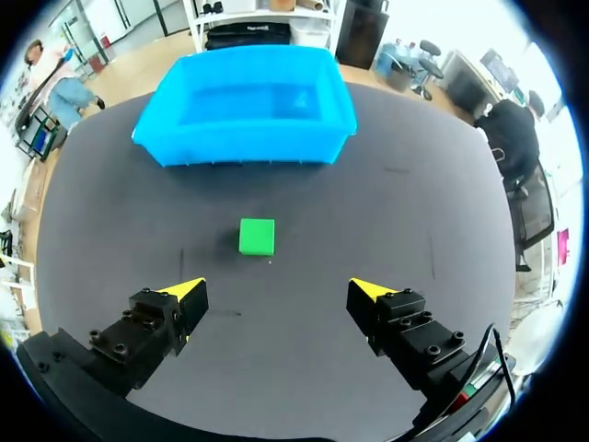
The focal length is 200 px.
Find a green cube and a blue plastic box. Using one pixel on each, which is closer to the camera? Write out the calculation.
Green cube: at (256, 232), depth ≈ 16.8 cm
Blue plastic box: at (269, 101), depth ≈ 24.7 cm
Compare the depths: 16.8 < 24.7
Answer: green cube
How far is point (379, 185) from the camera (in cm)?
21.7
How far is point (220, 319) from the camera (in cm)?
17.0
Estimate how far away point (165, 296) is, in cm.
6.6
